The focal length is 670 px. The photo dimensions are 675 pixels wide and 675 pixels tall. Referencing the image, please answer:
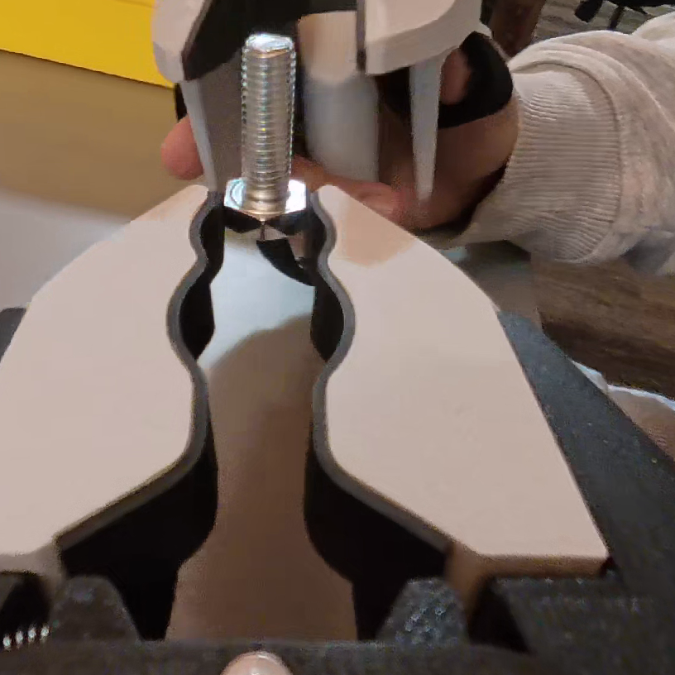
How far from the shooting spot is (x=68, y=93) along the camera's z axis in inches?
14.44

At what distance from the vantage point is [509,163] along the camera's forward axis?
0.286 m

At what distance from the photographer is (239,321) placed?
264 mm

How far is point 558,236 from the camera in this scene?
0.320m

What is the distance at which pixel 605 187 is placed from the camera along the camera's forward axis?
30.7 cm

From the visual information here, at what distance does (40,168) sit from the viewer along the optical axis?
0.309 metres

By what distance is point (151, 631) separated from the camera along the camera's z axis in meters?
0.178

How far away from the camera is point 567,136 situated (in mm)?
294

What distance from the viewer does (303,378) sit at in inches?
9.86
